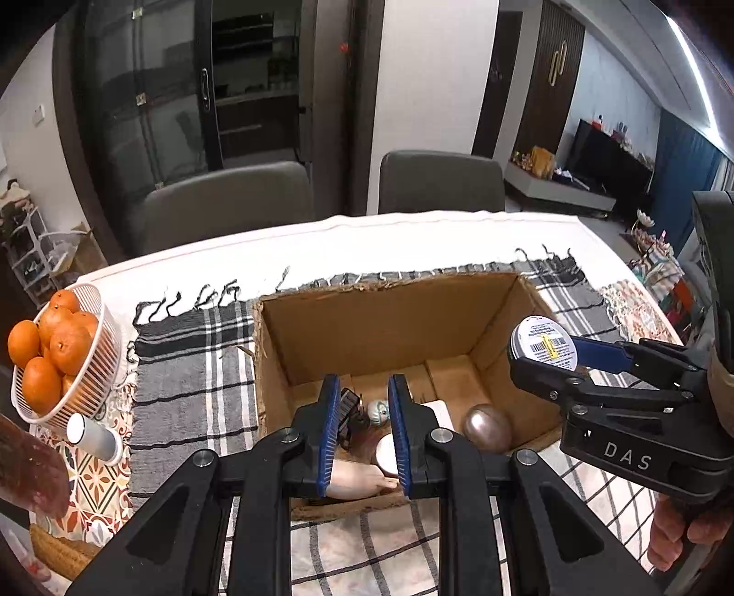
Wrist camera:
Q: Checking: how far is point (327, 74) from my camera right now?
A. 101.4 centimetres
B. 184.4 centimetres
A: A
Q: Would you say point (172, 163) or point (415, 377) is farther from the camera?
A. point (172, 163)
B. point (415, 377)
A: A
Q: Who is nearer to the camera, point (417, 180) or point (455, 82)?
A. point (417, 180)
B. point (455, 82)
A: A
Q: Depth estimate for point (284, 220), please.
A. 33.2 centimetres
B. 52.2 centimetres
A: B
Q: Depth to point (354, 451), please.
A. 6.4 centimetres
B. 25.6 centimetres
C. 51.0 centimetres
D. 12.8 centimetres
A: B
